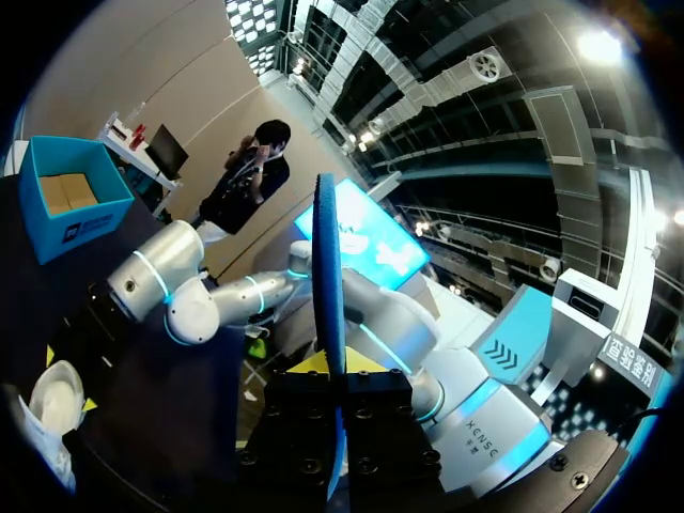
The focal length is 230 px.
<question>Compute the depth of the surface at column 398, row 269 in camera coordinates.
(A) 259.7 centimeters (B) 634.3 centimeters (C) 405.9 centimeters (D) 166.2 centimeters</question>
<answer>D</answer>
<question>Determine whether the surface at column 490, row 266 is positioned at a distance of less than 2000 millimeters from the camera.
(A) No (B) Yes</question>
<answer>A</answer>
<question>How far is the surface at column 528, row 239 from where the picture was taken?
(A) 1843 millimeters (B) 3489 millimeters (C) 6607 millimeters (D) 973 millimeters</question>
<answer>B</answer>
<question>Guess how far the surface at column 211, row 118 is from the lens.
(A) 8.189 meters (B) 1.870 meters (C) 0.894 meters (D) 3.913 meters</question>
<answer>B</answer>
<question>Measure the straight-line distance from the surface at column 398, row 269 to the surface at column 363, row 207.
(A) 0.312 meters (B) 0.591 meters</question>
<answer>B</answer>
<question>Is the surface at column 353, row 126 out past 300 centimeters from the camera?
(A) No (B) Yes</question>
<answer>B</answer>
